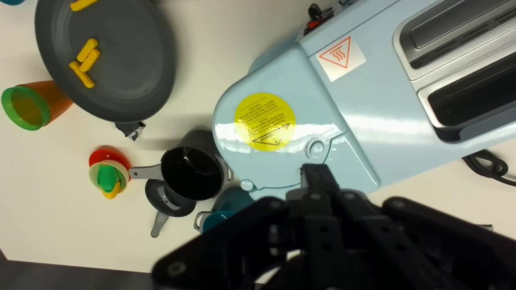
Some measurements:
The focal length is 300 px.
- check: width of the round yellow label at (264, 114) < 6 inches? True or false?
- True
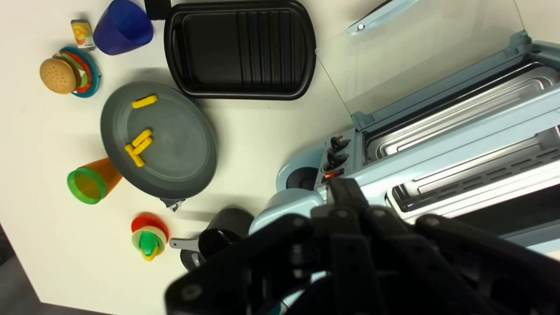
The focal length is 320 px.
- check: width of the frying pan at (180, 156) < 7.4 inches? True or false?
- False
